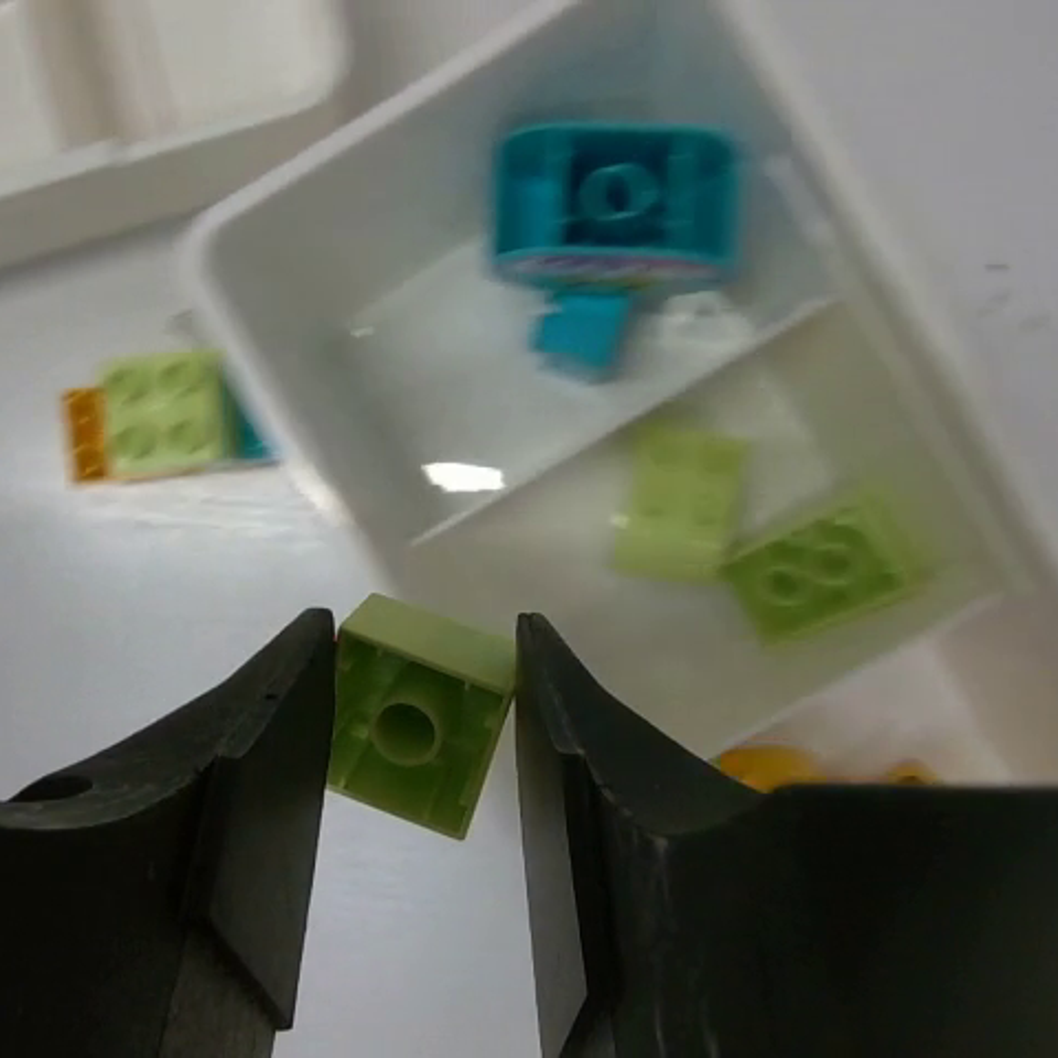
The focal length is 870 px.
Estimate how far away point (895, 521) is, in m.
0.25
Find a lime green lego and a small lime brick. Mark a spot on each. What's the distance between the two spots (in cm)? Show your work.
Lime green lego: at (426, 682), depth ≈ 14.0 cm
Small lime brick: at (843, 563), depth ≈ 25.9 cm
Difference in the image plane ≈ 12.1 cm
Depth difference = 25.9 - 14.0 = 11.9 cm
Total distance = √(difference in the image plane² + depth difference²) = √(12.1² + 11.9²) = 17.0 cm
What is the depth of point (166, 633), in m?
0.30
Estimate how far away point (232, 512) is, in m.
0.30
